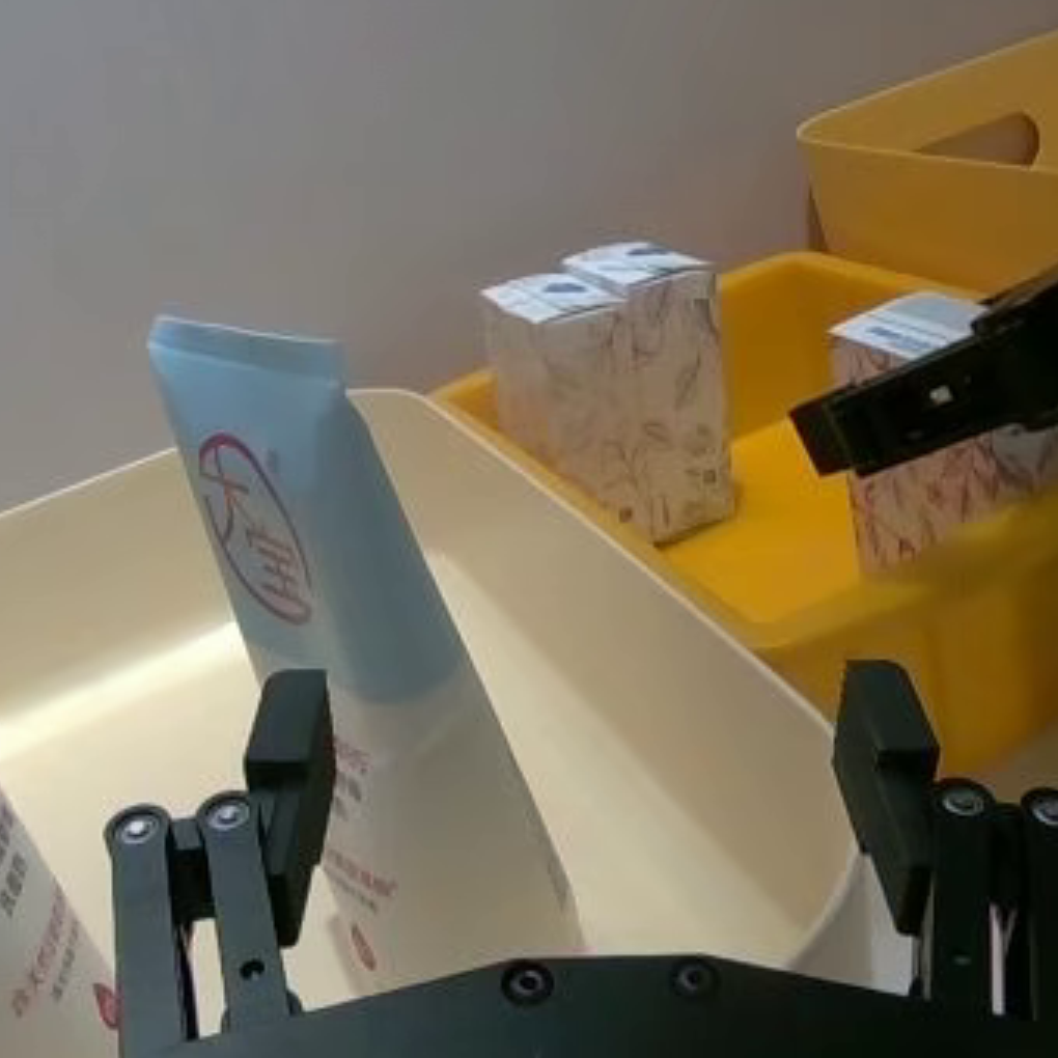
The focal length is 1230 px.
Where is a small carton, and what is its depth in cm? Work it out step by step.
Position in the image: (676, 402)
Endpoints: (632, 244), (711, 520)
Apparent span = sqrt((711 - 632)^2 + (520 - 244)^2) = 287 px
Physical span: about 10.6 cm
Depth = focal length * physical span / apparent span = 1230 * 10.6 / 287 = 45.4 cm
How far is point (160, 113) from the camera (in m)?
0.433
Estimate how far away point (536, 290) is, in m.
0.443
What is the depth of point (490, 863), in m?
0.234
